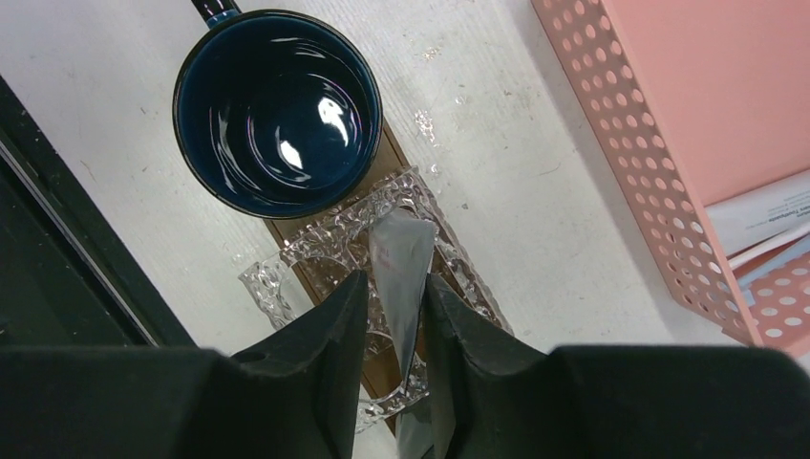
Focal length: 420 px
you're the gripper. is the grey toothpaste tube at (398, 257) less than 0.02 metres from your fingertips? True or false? True.
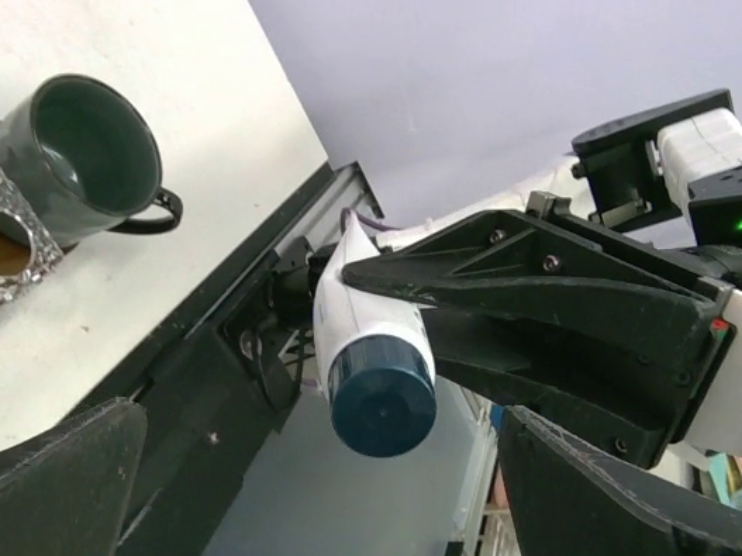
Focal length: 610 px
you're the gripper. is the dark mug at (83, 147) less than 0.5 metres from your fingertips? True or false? True.
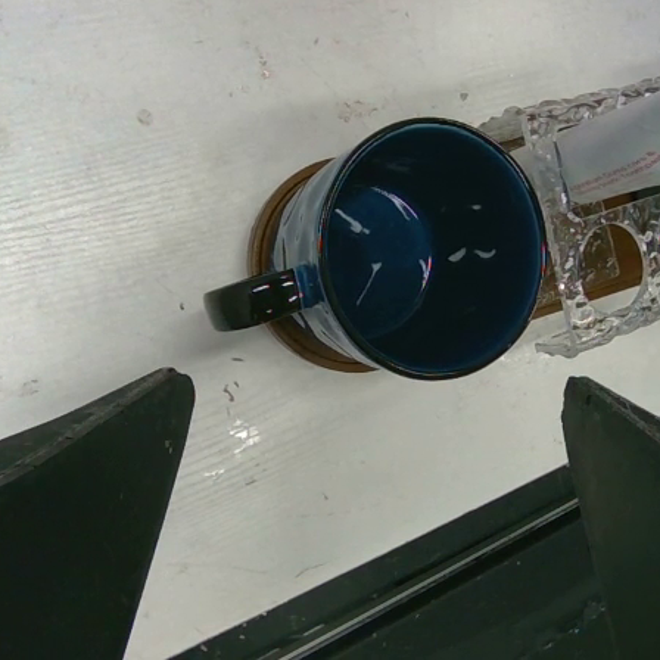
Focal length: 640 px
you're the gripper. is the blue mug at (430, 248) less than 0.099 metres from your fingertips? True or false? False.
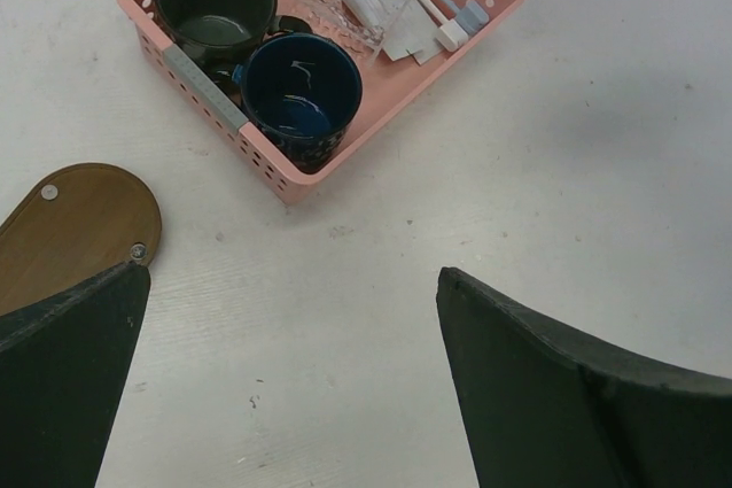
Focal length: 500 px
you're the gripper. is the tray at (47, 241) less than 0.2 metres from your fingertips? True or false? False.
